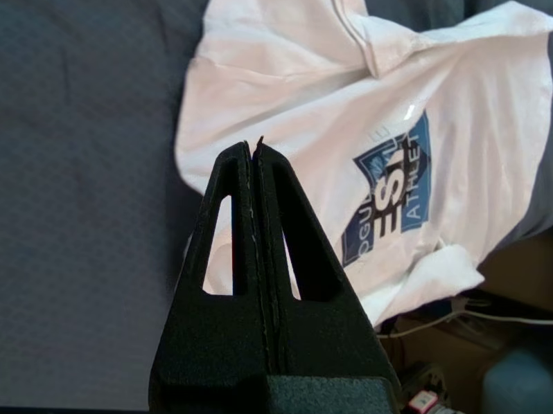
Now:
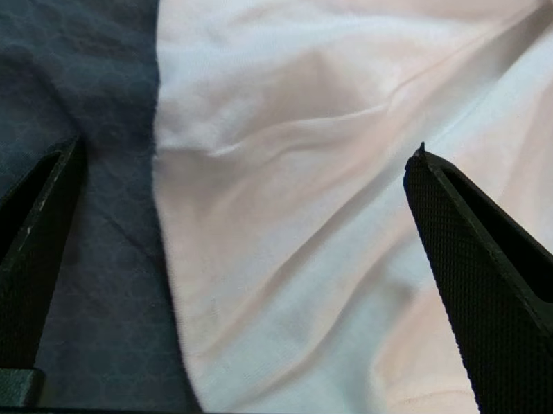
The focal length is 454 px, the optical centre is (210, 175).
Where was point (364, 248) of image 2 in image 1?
[258, 137]
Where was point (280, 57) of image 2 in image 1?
[249, 40]
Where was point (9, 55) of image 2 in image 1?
out of view
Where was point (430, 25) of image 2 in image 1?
[313, 55]
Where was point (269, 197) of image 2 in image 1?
[226, 98]
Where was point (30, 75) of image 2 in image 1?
[155, 9]
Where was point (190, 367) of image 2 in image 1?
[175, 152]
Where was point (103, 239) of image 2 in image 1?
[160, 84]
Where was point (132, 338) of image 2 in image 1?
[157, 130]
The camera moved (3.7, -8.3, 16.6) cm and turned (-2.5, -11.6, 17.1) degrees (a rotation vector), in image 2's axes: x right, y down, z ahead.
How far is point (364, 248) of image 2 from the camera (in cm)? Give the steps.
Match in image 1: (258, 137)
Lens distortion: small
Without the rotation = (258, 137) rotated by (2.5, 11.6, -17.1) degrees = (336, 88)
Parallax in y = 88 - 248 = -160 px
Pixels from centre = 88 - 175 = -87 px
Depth = (focal length * move down - pixels from centre * move ahead) / parallax = (454 * (-8.3) - (-87) * 16.6) / (-160) = (-3768.2 - (-1444.2)) / (-160) = -2324 / (-160) = 14.5 cm
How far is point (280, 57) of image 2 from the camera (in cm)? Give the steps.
Match in image 1: (249, 40)
Lens distortion: small
Without the rotation = (249, 40) rotated by (2.5, 11.6, -17.1) degrees = (297, -6)
Parallax in y = -6 - 57 = -63 px
Pixels from centre = -6 - 175 = -181 px
Depth = (focal length * move down - pixels from centre * move ahead) / parallax = (454 * (-8.3) - (-181) * 16.6) / (-63) = (-3768.2 - (-3004.6)) / (-63) = -763.6 / (-63) = 12.1 cm
